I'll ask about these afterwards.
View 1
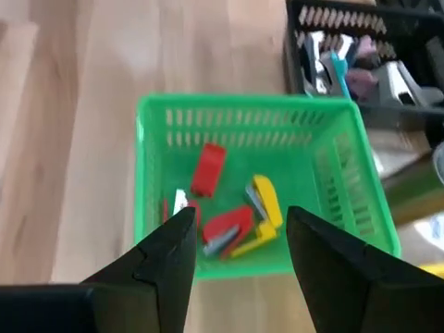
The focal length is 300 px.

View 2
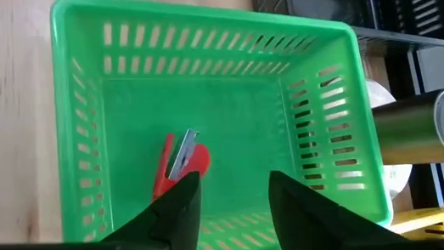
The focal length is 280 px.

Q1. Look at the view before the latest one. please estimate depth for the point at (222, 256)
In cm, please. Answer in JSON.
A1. {"result_cm": 20.6}

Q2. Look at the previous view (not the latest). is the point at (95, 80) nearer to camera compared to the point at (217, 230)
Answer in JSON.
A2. {"result": false}

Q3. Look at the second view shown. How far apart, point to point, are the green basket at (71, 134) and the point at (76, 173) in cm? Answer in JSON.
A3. {"result_cm": 1.4}

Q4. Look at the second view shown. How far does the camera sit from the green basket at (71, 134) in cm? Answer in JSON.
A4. {"result_cm": 9.4}

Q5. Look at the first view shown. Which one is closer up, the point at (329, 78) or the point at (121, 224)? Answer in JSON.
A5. {"result": "point at (121, 224)"}

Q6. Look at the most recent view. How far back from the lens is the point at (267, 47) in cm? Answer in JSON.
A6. {"result_cm": 16.0}

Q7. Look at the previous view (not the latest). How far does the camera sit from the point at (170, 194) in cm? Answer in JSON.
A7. {"result_cm": 22.4}

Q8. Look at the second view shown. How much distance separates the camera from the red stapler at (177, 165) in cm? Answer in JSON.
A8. {"result_cm": 14.5}

